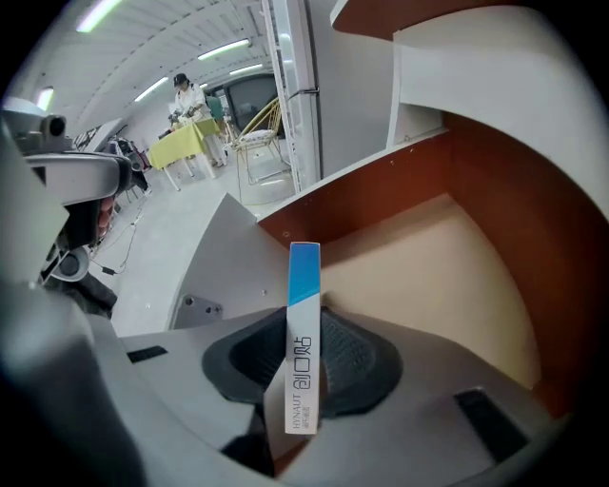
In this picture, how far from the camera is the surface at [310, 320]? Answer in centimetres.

9.6 centimeters or so.

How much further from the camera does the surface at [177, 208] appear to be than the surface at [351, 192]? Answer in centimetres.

The surface at [177, 208] is 129.4 centimeters farther back.

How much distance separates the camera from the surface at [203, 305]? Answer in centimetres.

Estimated at 8.7 centimeters.

